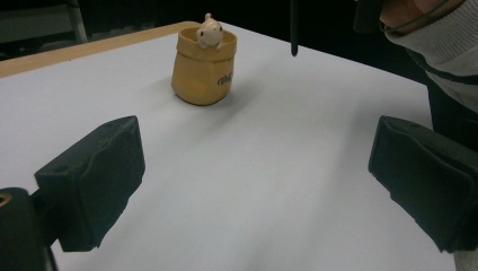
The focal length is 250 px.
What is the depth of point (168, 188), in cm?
21.1
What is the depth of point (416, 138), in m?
0.070
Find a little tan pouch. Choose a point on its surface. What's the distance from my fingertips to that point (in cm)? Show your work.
Where the fingertips would meet: pixel (260, 139), depth ≈ 11.2 cm
Little tan pouch: pixel (203, 70), depth ≈ 28.9 cm
Ahead = object depth − fingertip depth = 28.9 − 11.2 = 17.7 cm
Right of the fingertips ≈ -5.2 cm
Down from the fingertips ≈ -7.9 cm
Distance = √(ahead² + right² + down²) = √(17.7² + (-5.2)² + (-7.9)²) = 20.1 cm
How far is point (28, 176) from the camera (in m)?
0.199
